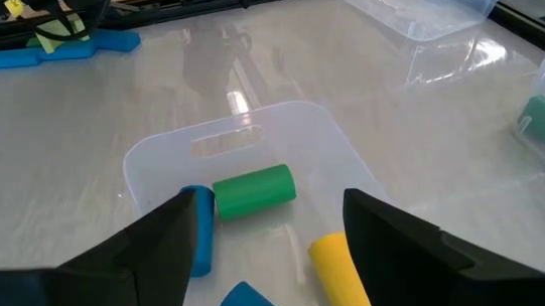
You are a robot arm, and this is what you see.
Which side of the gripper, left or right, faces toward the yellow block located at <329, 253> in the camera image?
right
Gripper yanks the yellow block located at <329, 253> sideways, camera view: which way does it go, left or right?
left
